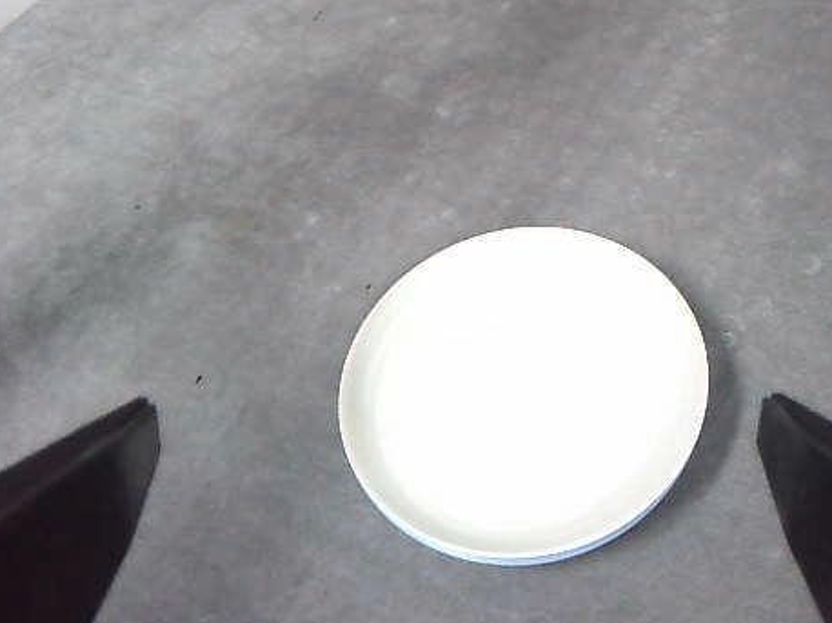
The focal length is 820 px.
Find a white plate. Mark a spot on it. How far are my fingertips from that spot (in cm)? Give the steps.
Where the fingertips would meet: pixel (464, 422), depth ≈ 12.3 cm
White plate: pixel (525, 384), depth ≈ 47.4 cm
Ahead = object depth - fingertip depth = 47.4 - 12.3 = 35.1 cm
Right of the fingertips ≈ 3.8 cm
Down from the fingertips ≈ 6.2 cm
Total distance = √(ahead² + right² + down²) = √(35.1² + 3.8² + 6.2²) = 35.8 cm
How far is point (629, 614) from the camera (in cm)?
39.0
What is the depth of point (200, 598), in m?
0.43
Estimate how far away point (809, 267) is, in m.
0.49
